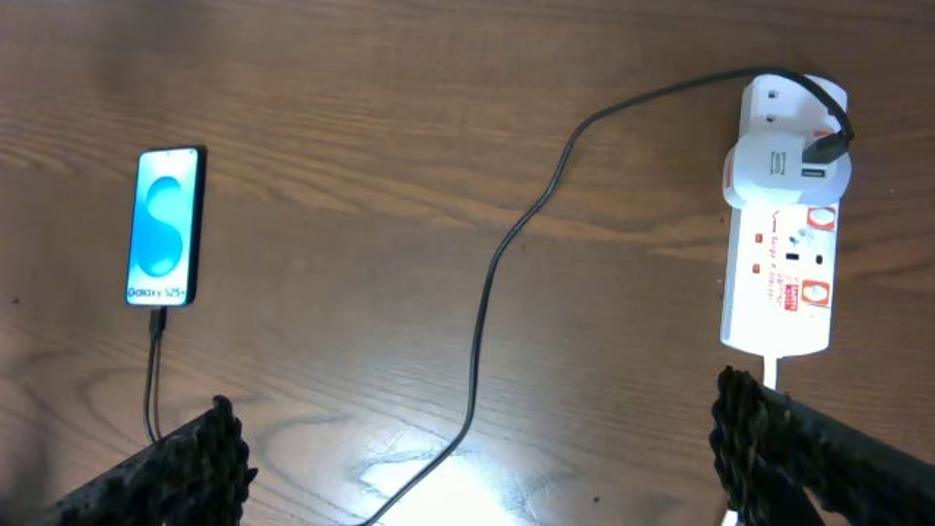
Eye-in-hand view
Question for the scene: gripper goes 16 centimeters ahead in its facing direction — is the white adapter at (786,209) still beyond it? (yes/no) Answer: Yes.
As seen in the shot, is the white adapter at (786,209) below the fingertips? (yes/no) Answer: No.
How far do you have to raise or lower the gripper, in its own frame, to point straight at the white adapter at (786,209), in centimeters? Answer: Down by 3.5 centimeters.
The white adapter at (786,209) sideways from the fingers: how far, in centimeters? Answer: Right by 22.9 centimeters.
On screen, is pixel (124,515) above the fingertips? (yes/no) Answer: No.
